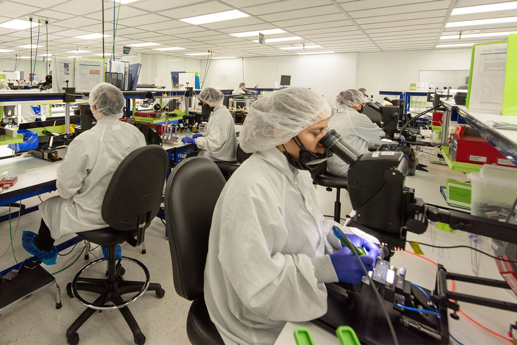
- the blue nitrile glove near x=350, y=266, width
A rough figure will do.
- approx. 9 cm
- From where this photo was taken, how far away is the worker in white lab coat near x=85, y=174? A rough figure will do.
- approx. 178 cm
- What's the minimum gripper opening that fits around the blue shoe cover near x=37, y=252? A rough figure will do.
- approx. 13 cm
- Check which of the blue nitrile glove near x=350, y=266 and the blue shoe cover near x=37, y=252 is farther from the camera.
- the blue shoe cover
